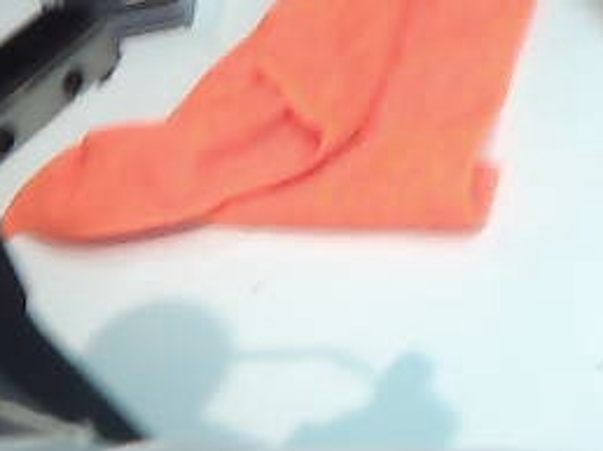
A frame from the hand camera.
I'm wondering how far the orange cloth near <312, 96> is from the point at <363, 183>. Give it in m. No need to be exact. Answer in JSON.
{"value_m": 0.07}

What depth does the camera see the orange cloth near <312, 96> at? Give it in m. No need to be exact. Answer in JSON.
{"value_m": 0.54}

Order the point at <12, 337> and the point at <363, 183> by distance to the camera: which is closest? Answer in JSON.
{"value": "point at <12, 337>"}

